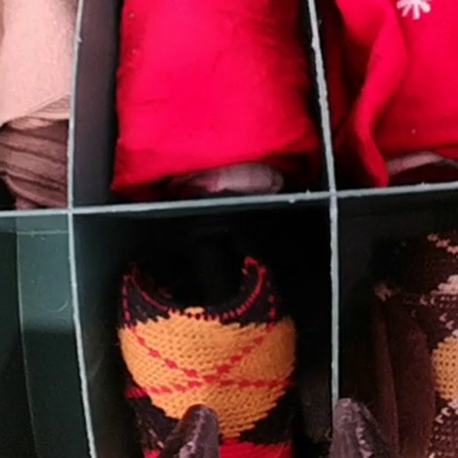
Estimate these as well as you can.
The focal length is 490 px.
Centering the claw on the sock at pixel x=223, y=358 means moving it 1.1cm left and 1.0cm up.
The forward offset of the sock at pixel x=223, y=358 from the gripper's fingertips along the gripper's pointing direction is 1.1cm.
